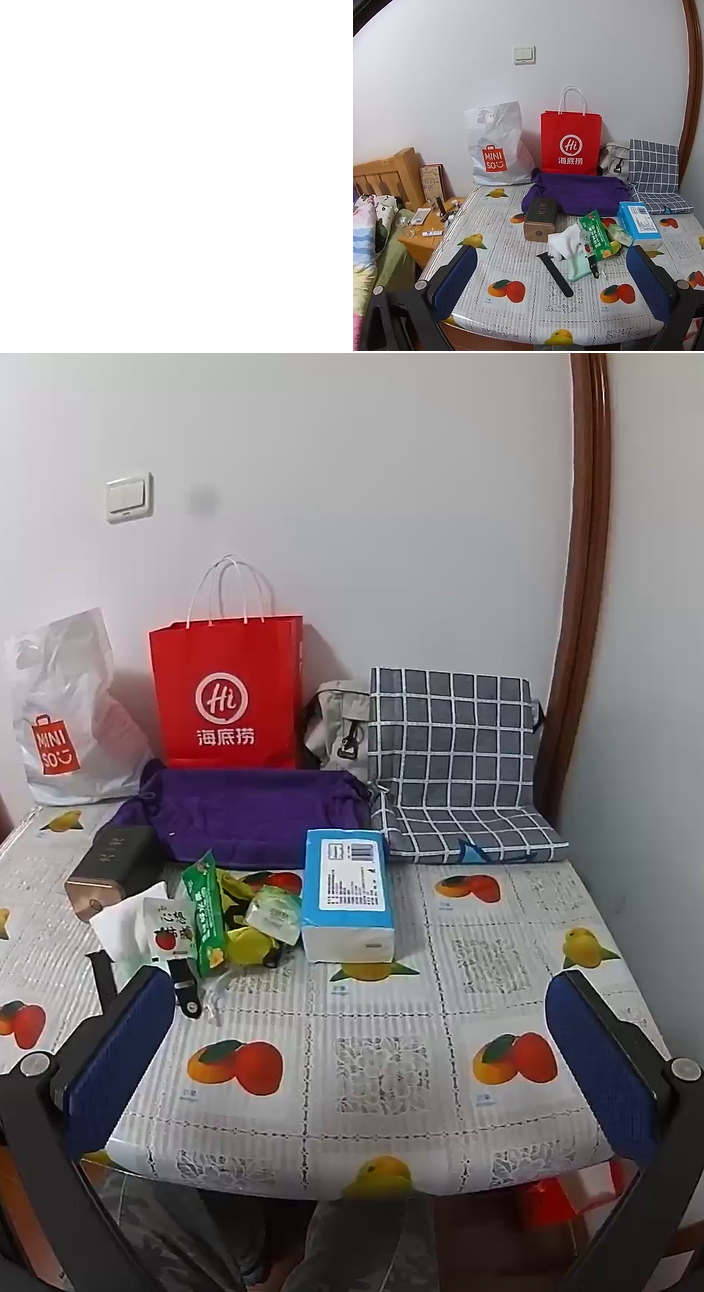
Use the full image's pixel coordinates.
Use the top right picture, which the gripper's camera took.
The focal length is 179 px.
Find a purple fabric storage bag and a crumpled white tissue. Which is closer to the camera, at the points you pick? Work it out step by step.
Purple fabric storage bag: at (576, 192), depth ≈ 66.7 cm
Crumpled white tissue: at (565, 244), depth ≈ 38.8 cm
Compare the depths: 38.8 < 66.7
Closer to the camera: crumpled white tissue
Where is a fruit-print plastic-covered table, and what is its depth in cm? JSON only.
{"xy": [503, 235], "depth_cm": 48.5}
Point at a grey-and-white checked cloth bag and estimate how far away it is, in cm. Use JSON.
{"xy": [654, 174], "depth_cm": 64.8}
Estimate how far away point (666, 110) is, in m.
0.663
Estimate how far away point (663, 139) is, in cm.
74.6
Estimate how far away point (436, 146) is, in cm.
78.5
